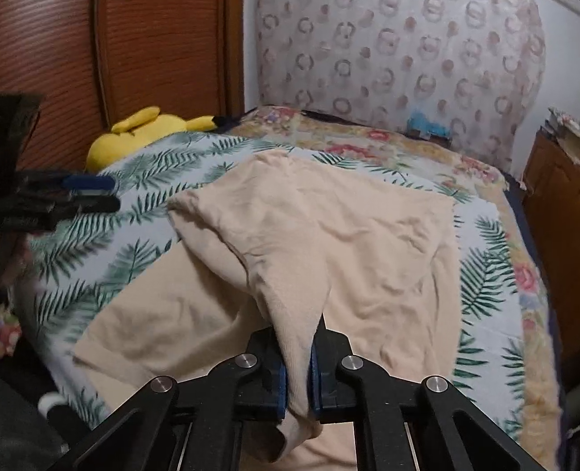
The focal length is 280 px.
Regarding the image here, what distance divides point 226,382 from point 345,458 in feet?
0.393

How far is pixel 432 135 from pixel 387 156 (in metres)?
0.818

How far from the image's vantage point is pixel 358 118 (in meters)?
1.987

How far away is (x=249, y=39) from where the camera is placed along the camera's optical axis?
1.890 m

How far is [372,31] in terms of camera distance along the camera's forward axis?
153.0cm

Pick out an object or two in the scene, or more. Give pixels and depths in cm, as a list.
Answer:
- beige garment (326,231): 29.4 cm

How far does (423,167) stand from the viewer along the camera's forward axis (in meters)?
1.094

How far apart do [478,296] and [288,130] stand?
4.254 feet

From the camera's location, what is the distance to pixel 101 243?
28.4 centimetres

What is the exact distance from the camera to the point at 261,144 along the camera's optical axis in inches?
19.61

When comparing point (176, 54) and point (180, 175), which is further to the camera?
point (176, 54)

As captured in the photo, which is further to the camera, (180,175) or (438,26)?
(438,26)

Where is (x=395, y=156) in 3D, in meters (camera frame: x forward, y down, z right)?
(1.150, -0.358, 0.475)

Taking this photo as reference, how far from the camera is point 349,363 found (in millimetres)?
77

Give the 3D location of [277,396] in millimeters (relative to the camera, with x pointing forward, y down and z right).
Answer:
(68, 46, -4)

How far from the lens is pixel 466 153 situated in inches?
66.93

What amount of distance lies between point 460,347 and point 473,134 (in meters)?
2.034

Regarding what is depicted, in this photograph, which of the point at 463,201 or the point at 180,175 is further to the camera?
the point at 180,175
